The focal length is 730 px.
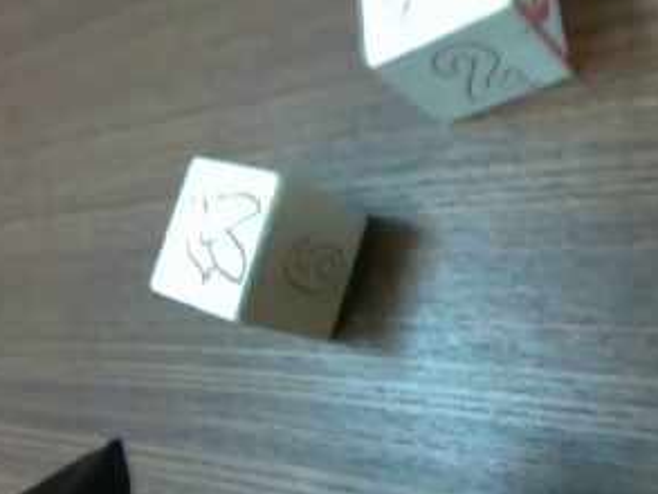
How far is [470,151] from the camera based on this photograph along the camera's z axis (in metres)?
0.154

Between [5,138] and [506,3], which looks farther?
[5,138]

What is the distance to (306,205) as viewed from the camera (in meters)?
0.150

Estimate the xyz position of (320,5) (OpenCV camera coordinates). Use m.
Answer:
(-0.002, -0.065, 0.195)

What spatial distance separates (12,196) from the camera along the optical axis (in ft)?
0.899

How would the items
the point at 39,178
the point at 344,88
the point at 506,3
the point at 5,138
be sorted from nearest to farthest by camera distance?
the point at 506,3 → the point at 344,88 → the point at 39,178 → the point at 5,138

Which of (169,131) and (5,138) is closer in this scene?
(169,131)

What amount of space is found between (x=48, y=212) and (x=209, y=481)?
0.122 metres

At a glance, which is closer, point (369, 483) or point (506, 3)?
point (506, 3)

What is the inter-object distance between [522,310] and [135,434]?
0.113 m

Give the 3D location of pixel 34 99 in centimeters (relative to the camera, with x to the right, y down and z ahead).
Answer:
(-10.8, -5.5, 28.2)

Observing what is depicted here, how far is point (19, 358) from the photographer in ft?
0.801

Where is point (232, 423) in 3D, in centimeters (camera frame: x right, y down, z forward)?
(-2.2, 4.2, 17.9)

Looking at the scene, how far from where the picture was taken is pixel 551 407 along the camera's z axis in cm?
13.0

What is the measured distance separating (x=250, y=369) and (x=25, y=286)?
0.110 m

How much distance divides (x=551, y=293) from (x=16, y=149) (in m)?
0.218

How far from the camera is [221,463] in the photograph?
0.582ft

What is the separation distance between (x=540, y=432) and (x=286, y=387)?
0.063 m

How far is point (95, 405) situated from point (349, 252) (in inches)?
3.80

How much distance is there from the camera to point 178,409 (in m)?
0.192

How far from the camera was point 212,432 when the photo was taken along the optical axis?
0.182 m

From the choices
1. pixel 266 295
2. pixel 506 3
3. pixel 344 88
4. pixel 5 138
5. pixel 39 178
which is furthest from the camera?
pixel 5 138

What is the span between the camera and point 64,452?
21.7cm
